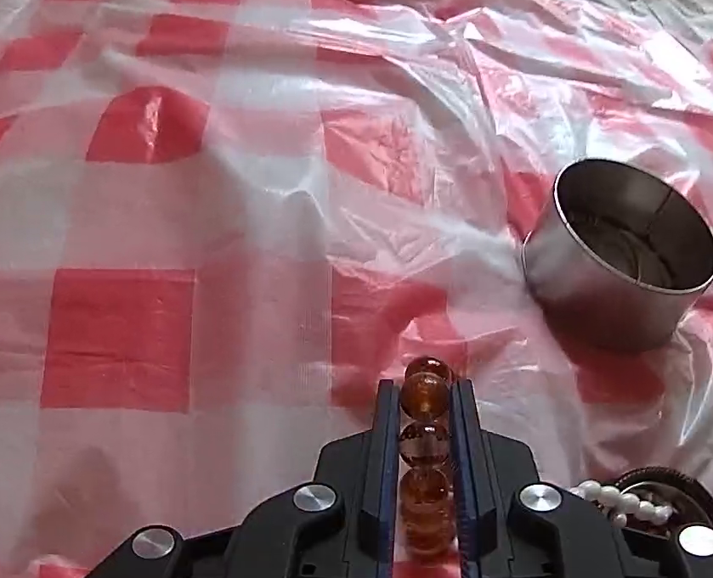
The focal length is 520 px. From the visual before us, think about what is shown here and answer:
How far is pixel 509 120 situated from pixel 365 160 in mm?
139

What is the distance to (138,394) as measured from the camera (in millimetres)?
164

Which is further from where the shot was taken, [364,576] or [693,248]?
[693,248]

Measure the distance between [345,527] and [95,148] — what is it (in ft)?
0.670

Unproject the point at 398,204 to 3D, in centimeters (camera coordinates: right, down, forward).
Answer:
(1.9, -3.9, 24.0)

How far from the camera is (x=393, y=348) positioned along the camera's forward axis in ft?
0.629

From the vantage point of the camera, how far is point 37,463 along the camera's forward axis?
14.5 cm

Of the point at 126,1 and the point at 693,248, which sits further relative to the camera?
the point at 126,1

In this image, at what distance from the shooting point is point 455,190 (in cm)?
26.8

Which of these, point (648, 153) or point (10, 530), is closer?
point (10, 530)

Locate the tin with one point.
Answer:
(620, 255)

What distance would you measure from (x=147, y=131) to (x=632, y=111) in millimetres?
368

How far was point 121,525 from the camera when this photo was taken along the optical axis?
0.466 feet

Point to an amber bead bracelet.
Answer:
(425, 460)

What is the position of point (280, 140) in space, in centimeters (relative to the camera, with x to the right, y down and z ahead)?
(-3.6, -6.7, 23.1)

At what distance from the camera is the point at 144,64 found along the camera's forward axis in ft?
0.865

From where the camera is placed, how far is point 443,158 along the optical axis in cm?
27.6

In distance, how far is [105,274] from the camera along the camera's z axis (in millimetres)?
184

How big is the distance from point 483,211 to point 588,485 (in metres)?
0.152
